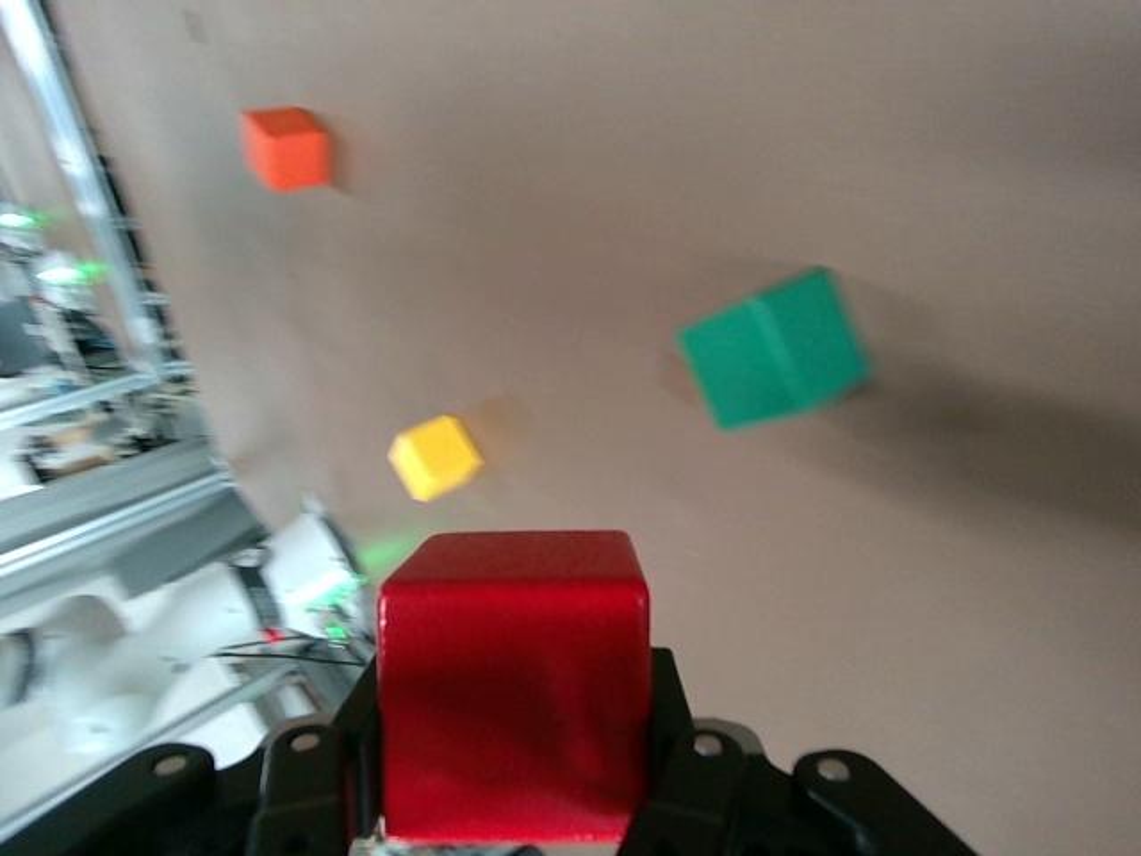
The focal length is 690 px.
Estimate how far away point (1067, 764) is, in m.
0.289
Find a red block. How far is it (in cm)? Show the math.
Pixel: (512, 650)
Edge pixels: (380, 689), (650, 685)
Size in pixels = sqrt((650 - 380)^2 + (689 - 685)^2) = 270 px
Actual size ≈ 4.9 cm
Distance = focal length * actual size / size in pixels = 690 * 4.9 / 270 = 12.5 cm
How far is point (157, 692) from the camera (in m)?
0.856
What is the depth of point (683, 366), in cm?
36.9
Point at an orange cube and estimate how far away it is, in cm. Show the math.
Pixel: (287, 143)
Edge pixels: (245, 152), (329, 145)
Size in pixels = sqrt((329 - 245)^2 + (152 - 145)^2) = 84 px
Actual size ≈ 7.3 cm
Distance = focal length * actual size / size in pixels = 690 * 7.3 / 84 = 60.0 cm
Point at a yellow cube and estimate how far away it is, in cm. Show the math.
Pixel: (434, 455)
Edge pixels: (399, 477), (469, 437)
Size in pixels = sqrt((469 - 399)^2 + (477 - 437)^2) = 81 px
Actual size ≈ 7.3 cm
Distance = focal length * actual size / size in pixels = 690 * 7.3 / 81 = 62.2 cm
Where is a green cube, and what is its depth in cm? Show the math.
Pixel: (774, 355)
Edge pixels: (701, 389), (847, 322)
Size in pixels = sqrt((847 - 701)^2 + (389 - 322)^2) = 161 px
Actual size ≈ 6.5 cm
Distance = focal length * actual size / size in pixels = 690 * 6.5 / 161 = 27.9 cm
